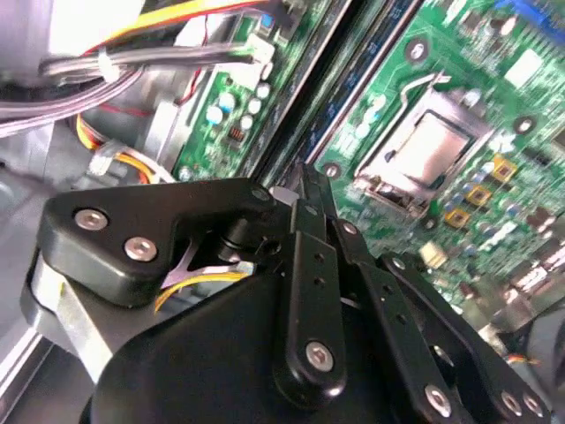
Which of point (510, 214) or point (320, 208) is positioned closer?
point (320, 208)

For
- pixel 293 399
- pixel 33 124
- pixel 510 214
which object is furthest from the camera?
pixel 510 214

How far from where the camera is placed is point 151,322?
74mm

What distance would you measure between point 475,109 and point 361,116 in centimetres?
5.8

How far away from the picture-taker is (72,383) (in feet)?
0.628

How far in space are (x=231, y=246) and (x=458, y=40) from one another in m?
0.146

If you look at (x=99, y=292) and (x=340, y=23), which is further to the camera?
(x=340, y=23)

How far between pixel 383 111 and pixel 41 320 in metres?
0.169

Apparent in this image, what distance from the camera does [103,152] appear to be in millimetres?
170

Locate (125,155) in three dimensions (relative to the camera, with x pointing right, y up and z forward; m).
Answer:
(-0.080, 0.027, 0.180)

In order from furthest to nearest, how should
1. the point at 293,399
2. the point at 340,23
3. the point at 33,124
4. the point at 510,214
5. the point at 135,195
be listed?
the point at 510,214, the point at 340,23, the point at 33,124, the point at 135,195, the point at 293,399

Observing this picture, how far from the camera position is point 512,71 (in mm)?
172

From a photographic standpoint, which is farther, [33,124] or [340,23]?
[340,23]

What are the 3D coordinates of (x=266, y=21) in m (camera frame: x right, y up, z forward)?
(-0.007, 0.084, 0.156)

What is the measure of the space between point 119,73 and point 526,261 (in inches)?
10.50

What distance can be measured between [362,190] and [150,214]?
0.487ft

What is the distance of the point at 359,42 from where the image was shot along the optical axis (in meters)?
0.165

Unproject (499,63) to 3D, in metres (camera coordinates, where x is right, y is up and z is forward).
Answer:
(0.107, 0.072, 0.170)

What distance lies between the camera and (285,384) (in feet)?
0.204

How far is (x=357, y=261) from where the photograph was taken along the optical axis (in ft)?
0.347

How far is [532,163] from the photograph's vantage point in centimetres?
19.9

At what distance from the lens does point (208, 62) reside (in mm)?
132

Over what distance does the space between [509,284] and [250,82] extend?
227 millimetres
